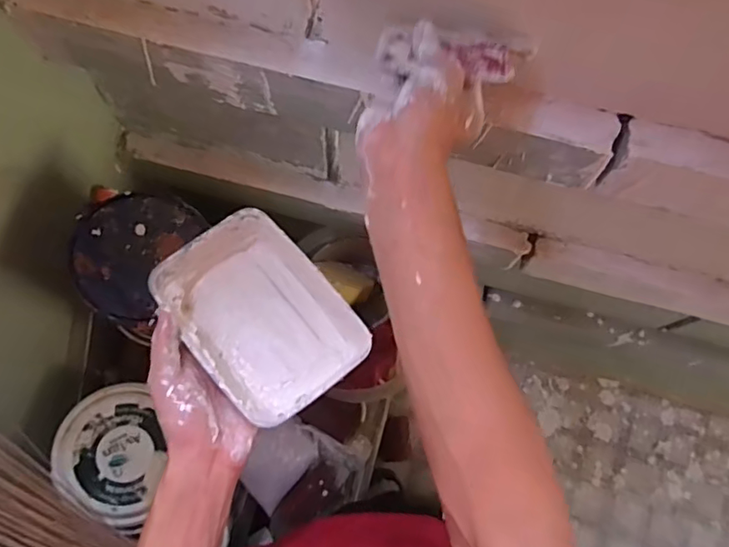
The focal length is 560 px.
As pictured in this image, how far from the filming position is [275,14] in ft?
1.639

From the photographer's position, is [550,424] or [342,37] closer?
[342,37]

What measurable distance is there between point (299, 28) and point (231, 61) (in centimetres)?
7.0

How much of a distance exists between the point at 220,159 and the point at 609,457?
49.35 inches

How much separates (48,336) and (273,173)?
35.6cm

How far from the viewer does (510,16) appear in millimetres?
431

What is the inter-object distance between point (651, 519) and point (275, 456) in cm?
110.8

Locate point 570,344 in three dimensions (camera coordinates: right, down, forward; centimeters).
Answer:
(54.8, 18.9, 148.3)

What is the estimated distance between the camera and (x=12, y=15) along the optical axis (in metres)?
0.524

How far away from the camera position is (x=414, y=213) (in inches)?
13.39

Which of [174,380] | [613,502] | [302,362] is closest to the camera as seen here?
[174,380]

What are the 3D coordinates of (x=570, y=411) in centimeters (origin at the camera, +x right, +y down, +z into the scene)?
(54.4, 36.5, 147.8)

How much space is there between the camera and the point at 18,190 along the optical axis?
599 millimetres

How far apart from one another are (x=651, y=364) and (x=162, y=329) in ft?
4.573

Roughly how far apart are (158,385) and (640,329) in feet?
2.884

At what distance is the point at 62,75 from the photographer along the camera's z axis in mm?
614

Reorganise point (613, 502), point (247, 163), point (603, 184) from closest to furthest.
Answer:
point (603, 184), point (247, 163), point (613, 502)

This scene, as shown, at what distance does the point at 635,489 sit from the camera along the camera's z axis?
1.434 metres

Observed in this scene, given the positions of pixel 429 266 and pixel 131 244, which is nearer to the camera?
pixel 429 266

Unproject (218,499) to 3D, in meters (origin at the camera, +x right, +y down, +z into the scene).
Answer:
(-0.105, 0.163, 0.406)

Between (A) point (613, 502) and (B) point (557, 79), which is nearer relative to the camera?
(B) point (557, 79)

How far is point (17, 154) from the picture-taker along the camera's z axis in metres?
0.585

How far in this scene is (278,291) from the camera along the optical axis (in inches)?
19.69
